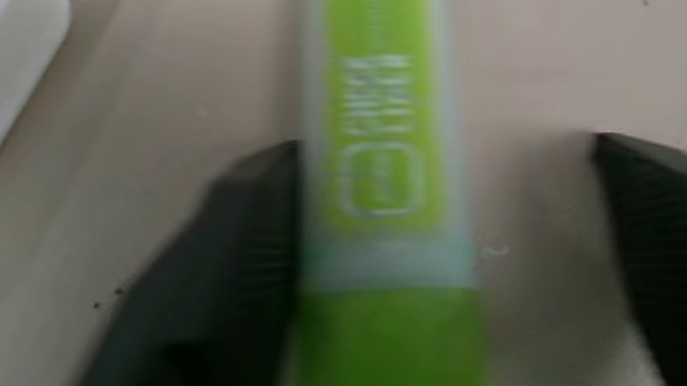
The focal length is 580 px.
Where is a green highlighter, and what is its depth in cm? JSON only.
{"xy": [392, 373], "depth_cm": 7.4}
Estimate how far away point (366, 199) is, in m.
0.08
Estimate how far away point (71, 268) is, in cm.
8.9
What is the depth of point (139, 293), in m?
0.06
